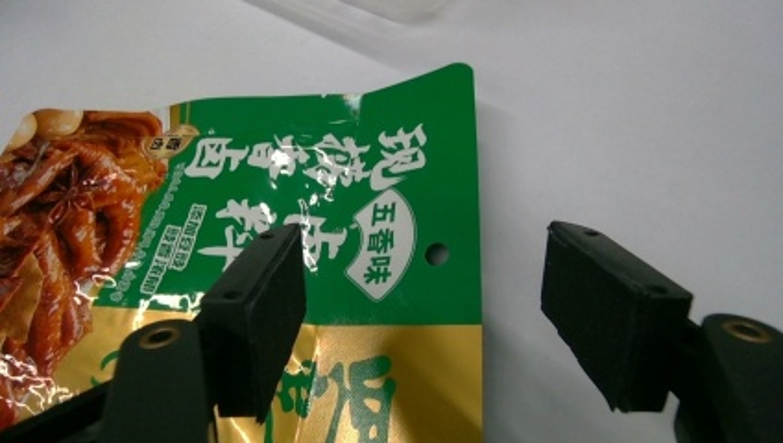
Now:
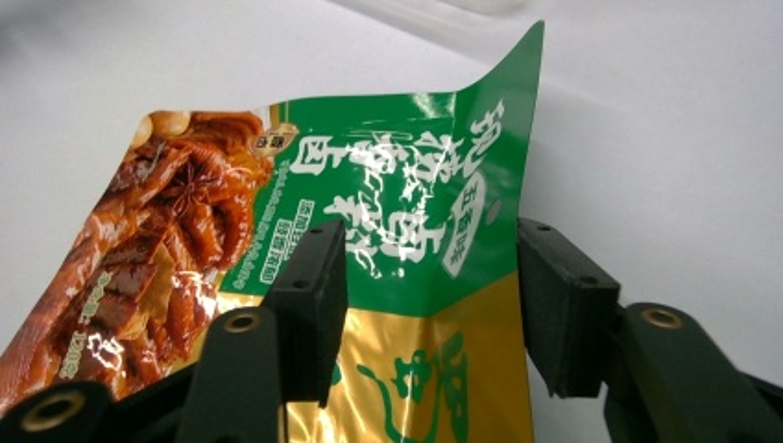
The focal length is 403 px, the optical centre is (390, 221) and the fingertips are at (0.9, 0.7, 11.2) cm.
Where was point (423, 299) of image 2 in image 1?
[318, 307]
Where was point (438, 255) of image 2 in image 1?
[337, 262]
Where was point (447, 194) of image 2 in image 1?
[350, 200]
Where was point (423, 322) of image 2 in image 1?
[313, 330]
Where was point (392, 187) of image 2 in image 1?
[290, 190]
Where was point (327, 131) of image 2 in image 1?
[227, 133]
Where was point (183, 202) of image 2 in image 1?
[62, 208]
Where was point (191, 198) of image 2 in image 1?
[72, 203]
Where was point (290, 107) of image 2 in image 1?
[192, 108]
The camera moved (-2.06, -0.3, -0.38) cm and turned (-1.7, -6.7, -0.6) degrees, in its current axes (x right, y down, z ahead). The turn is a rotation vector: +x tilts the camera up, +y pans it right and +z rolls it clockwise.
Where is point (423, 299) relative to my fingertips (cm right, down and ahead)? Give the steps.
In image 1: (318, 307)
Lens distortion: small
Without the rotation = (318, 307) rotated by (1.7, 6.7, 0.6) degrees = (365, 293)
Disparity in x = 365 − 423 = -58 px
Pixels from centre = 365 − 390 = -25 px
Depth = (focal length × move right − pixels from centre × move ahead) ÷ disparity = (403 × (-2.06) − (-25) × (-0.38)) ÷ (-58) = (-830.18 − 9.5) ÷ (-58) = -839.68 ÷ (-58) = 14.5 cm
Right of the camera = (x − centre x) × depth ÷ focal length = (423 − 390) × 14.5 ÷ 403 = 1.2 cm
Down from the camera = (y − centre y) × depth ÷ focal length = (299 − 221) × 14.5 ÷ 403 = 2.8 cm
Offset = (right, down, depth) − fingertips = (1.2, 2.8, 14.5) − (0.9, 0.7, 11.2) = (0.3, 2.1, 3.3) cm
Between the fingers? no
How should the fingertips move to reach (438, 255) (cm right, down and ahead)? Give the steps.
In image 1: (337, 262)
Lens distortion: small
Without the rotation = (337, 262) rotated by (1.7, 6.7, 0.6) degrees = (384, 249)
Disparity in x = 384 − 438 = -54 px
Pixels from centre = 384 − 390 = -6 px
Depth = (focal length × move right − pixels from centre × move ahead) ÷ disparity = (403 × (-2.06) − (-6) × (-0.38)) ÷ (-54) = (-830.18 − 2.28) ÷ (-54) = -832.46 ÷ (-54) = 15.4 cm
Right of the camera = (x − centre x) × depth ÷ focal length = (438 − 390) × 15.4 ÷ 403 = 1.8 cm
Down from the camera = (y − centre y) × depth ÷ focal length = (255 − 221) × 15.4 ÷ 403 = 1.3 cm
Offset = (right, down, depth) − fingertips = (1.8, 1.3, 15.4) − (0.9, 0.7, 11.2) = (0.9, 0.6, 4.2) cm
Between the fingers? no
